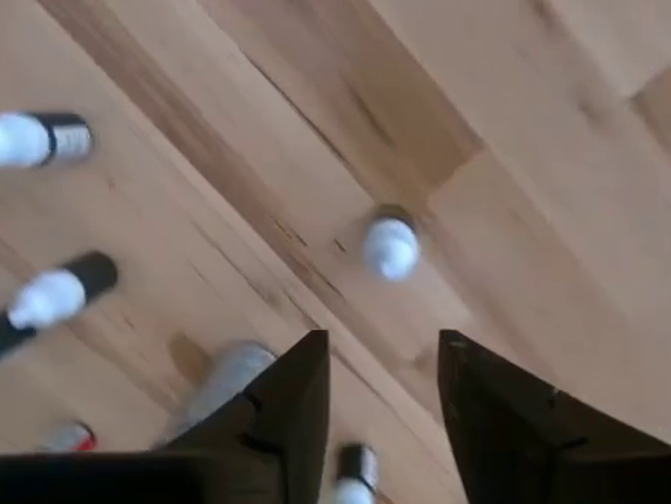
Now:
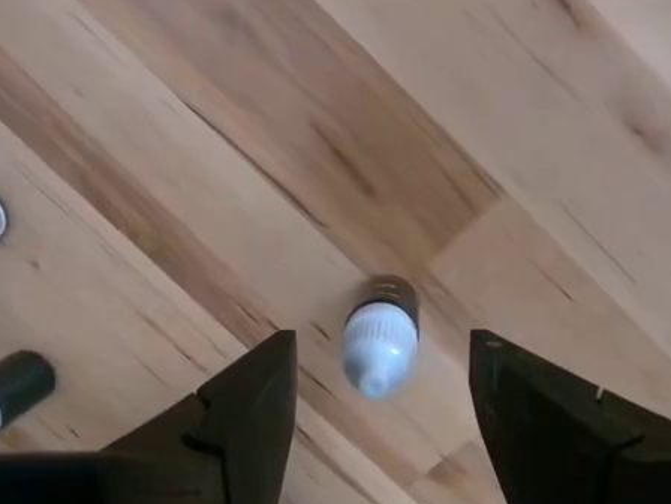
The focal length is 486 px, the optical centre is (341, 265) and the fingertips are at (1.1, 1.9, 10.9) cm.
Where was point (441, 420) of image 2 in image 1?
[423, 319]
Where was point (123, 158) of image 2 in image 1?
[193, 96]
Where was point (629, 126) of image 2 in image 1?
[579, 107]
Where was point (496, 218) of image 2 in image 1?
[478, 165]
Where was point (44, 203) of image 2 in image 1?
[124, 130]
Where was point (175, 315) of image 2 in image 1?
[222, 226]
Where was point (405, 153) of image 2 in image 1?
[413, 109]
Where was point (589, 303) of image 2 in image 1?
[540, 233]
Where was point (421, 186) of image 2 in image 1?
[424, 137]
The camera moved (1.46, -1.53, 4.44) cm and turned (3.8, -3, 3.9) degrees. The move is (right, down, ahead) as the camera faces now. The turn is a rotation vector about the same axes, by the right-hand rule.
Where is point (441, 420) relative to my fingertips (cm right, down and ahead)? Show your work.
Match in image 1: (423, 319)
Lens distortion: small
Without the rotation = (423, 319) rotated by (-3.8, 3, -3.9) degrees = (455, 346)
Disparity in y = 346 − 420 = -74 px
Pixels from centre = 346 − 265 = 81 px
Depth = (focal length × move down − pixels from centre × move ahead) ÷ disparity = (486 × (-1.53) − 81 × 4.44) ÷ (-74) = (-743.58 − 359.64) ÷ (-74) = -1103.22 ÷ (-74) = 14.9 cm
Right of the camera = (x − centre x) × depth ÷ focal length = (441 − 341) × 14.9 ÷ 486 = 3.1 cm
Down from the camera = (y − centre y) × depth ÷ focal length = (420 − 265) × 14.9 ÷ 486 = 4.8 cm
Offset = (right, down, depth) − fingertips = (3.1, 4.8, 14.9) − (1.1, 1.9, 10.9) = (2.0, 2.9, 4.0) cm
Between the fingers? no
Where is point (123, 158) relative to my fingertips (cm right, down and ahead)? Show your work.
Match in image 1: (193, 96)
Lens distortion: small
Without the rotation = (193, 96) rotated by (-3.8, 3, -3.9) degrees = (213, 143)
Disparity in x = 213 − 123 = 90 px
Pixels from centre = 213 − 341 = -128 px
Depth = (focal length × move right − pixels from centre × move ahead) ÷ disparity = (486 × 1.46 − (-128) × 4.44) ÷ 90 = (709.56 − (-568.32)) ÷ 90 = 1277.88 ÷ 90 = 14.2 cm
Right of the camera = (x − centre x) × depth ÷ focal length = (123 − 341) × 14.2 ÷ 486 = -6.4 cm
Down from the camera = (y − centre y) × depth ÷ focal length = (158 − 265) × 14.2 ÷ 486 = -3.1 cm
Offset = (right, down, depth) − fingertips = (-6.4, -3.1, 14.2) − (1.1, 1.9, 10.9) = (-7.5, -5.0, 3.3) cm
Between the fingers? no
